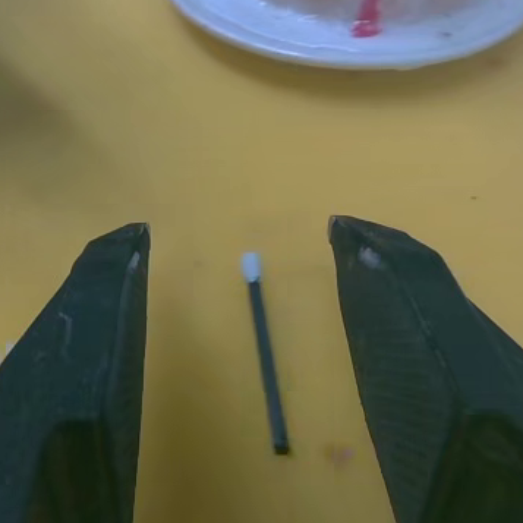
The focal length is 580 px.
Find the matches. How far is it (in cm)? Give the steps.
Pixel: (265, 345)
Edges: (249, 252), (281, 454)
Size in pixels = sqrt((281 - 249)**2 + (454 - 252)**2) = 205 px
Actual size ~ 4.1 cm
Distance from the camera = focal length * actual size / size in pixels = 580 * 4.1 / 205 = 11.6 cm
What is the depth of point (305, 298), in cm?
11.7
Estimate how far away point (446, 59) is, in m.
0.152
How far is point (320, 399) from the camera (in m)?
0.103
